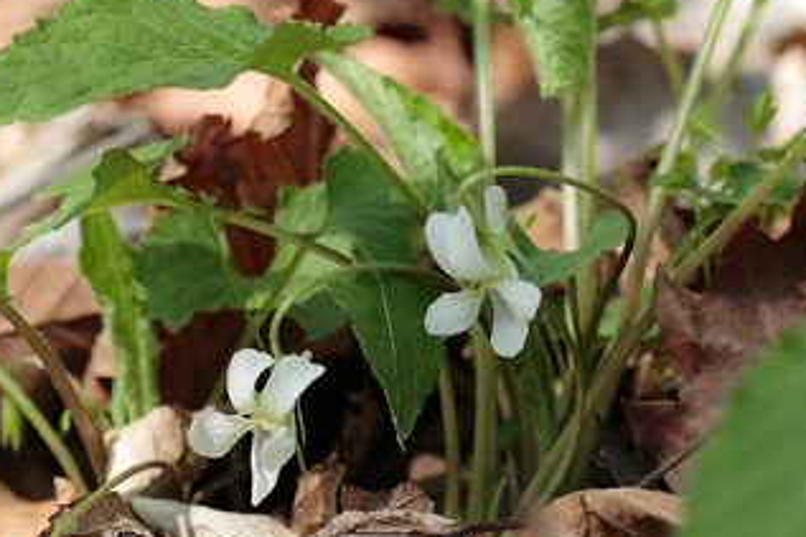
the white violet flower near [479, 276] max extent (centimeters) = 2.0
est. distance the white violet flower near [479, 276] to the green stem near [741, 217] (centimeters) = 4.0
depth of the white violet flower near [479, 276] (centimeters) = 22.3
